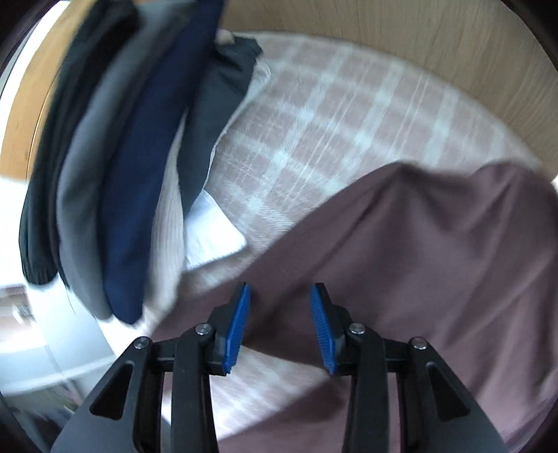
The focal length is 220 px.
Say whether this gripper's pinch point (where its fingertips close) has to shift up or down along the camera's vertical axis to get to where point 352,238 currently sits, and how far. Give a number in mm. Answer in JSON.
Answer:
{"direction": "up", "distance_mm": 33}

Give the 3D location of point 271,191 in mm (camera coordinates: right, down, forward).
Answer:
(-6, -27, 142)

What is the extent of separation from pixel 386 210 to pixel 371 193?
14mm

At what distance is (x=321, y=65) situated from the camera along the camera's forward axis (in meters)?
0.124

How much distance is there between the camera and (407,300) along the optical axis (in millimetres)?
115

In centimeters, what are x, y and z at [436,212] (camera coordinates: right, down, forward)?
(9.7, -1.3, 10.8)

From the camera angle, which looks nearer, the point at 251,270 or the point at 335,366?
the point at 335,366

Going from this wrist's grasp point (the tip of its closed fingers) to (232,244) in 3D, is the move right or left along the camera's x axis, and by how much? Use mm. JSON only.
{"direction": "left", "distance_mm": 36}

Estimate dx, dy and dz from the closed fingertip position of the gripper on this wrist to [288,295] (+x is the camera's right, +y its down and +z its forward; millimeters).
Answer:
(4, 6, 11)

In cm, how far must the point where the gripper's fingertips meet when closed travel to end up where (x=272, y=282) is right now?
1.4

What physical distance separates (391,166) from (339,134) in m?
0.038

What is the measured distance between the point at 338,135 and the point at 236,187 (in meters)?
0.080

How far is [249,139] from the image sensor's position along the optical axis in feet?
0.485

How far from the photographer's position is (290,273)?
5.40 inches

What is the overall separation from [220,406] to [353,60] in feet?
1.141

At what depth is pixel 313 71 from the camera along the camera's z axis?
127mm

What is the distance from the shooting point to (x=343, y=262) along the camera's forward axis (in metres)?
0.127

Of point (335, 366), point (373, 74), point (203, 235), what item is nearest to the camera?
point (335, 366)

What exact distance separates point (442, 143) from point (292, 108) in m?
0.104

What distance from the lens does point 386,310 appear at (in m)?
0.119

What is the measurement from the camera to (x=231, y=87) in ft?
0.454

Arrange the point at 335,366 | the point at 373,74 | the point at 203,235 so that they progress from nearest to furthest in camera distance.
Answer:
the point at 335,366 → the point at 373,74 → the point at 203,235

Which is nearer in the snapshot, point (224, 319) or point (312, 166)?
point (224, 319)

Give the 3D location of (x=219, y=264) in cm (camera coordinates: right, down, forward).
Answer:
(-4.6, 2.5, 16.0)

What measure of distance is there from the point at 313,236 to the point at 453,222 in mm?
94

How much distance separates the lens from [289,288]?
139 millimetres
